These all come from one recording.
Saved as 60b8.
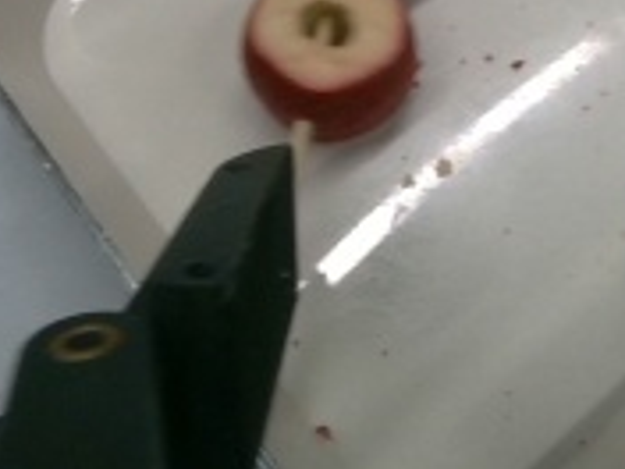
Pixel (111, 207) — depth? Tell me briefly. Somewhere near 13.7 centimetres.
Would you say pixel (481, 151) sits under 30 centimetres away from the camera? yes
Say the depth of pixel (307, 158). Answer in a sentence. Its depth is about 14.5 centimetres.
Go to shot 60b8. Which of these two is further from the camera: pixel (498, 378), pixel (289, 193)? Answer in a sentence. Pixel (498, 378) is more distant.
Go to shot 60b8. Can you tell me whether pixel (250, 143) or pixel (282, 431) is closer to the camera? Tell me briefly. Pixel (282, 431), I think.
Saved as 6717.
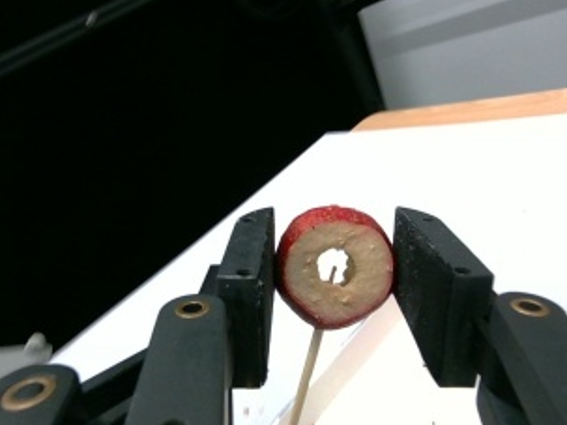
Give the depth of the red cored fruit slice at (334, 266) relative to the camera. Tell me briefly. Estimated at 8.7 centimetres.
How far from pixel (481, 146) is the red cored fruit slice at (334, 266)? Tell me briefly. Just about 34.4 centimetres.
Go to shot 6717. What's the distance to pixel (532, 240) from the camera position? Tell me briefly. About 25.3 centimetres from the camera.
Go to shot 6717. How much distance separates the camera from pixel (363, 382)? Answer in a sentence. It's roughly 23.0 centimetres from the lens.
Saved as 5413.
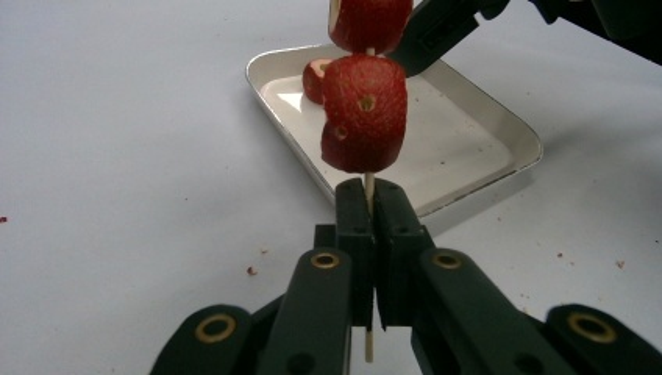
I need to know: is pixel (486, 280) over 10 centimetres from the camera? no
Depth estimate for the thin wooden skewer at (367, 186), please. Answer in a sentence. Its depth is about 9.6 centimetres.
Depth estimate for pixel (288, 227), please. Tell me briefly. Estimated at 15.8 centimetres.
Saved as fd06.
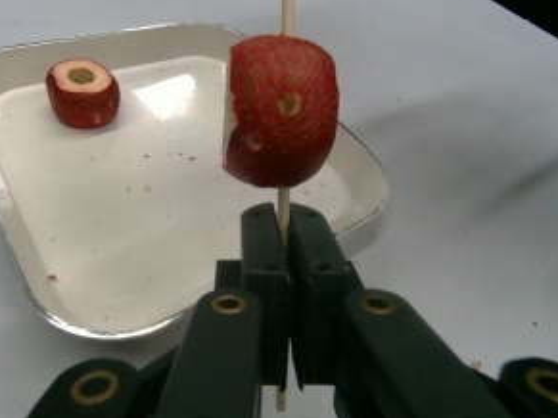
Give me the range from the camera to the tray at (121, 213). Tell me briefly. 15.7 centimetres from the camera.
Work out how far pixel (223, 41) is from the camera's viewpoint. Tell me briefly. 23.6 centimetres from the camera.
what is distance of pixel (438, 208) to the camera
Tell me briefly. Around 21.4 centimetres.
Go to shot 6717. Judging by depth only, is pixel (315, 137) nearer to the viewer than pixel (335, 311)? no
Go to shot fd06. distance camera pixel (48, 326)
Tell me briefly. 12.5 centimetres.
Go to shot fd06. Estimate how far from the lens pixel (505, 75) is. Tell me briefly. Estimated at 33.2 centimetres.
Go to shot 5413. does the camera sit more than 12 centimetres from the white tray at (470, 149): yes
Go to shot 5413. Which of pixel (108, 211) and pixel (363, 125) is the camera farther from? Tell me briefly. Pixel (108, 211).
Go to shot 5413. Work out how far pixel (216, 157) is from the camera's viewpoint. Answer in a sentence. I'd say 17.9 centimetres.
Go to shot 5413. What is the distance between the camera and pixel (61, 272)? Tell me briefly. Maybe 12.7 centimetres.
